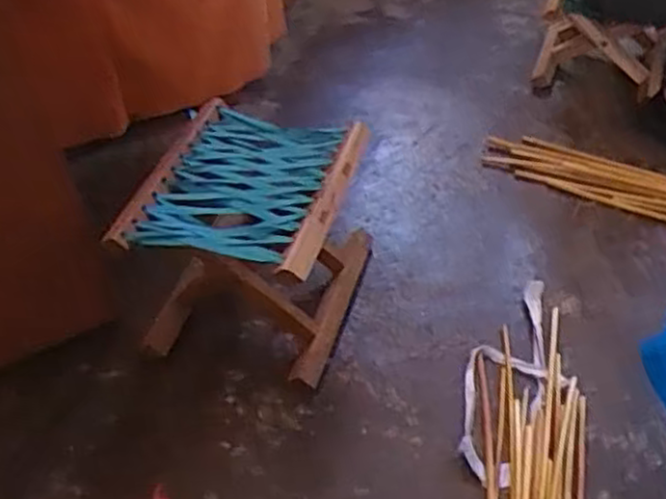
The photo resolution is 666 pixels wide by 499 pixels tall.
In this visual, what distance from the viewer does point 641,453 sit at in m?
0.897

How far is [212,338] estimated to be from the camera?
1028 mm

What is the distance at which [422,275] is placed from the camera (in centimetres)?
111.1

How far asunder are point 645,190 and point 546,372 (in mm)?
417

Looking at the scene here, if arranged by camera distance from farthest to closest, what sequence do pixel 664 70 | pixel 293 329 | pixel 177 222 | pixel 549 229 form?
1. pixel 664 70
2. pixel 549 229
3. pixel 293 329
4. pixel 177 222

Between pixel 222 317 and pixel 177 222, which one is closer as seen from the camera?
pixel 177 222

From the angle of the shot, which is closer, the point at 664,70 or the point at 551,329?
the point at 551,329

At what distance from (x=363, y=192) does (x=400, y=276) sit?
0.640 ft

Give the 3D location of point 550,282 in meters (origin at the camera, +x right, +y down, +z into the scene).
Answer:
(0.321, 0.049, 1.084)

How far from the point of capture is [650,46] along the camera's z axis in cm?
136.9

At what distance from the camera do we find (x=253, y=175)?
0.959 meters

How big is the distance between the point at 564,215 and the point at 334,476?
1.858 ft

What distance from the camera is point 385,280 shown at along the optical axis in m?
1.105

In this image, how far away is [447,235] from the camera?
1.169 metres

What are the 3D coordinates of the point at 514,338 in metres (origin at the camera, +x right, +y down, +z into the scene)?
(0.250, 0.123, 1.016)

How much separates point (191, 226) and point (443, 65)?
0.779 meters

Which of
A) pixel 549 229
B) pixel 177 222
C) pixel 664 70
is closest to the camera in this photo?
pixel 177 222

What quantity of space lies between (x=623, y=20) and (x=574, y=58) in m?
0.111

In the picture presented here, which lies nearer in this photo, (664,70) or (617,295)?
(617,295)

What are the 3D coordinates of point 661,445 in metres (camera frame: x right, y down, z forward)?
(0.403, 0.241, 0.894)

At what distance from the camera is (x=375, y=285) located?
1098 millimetres

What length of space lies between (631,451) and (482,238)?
1.280 ft

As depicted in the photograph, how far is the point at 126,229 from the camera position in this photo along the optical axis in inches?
35.20
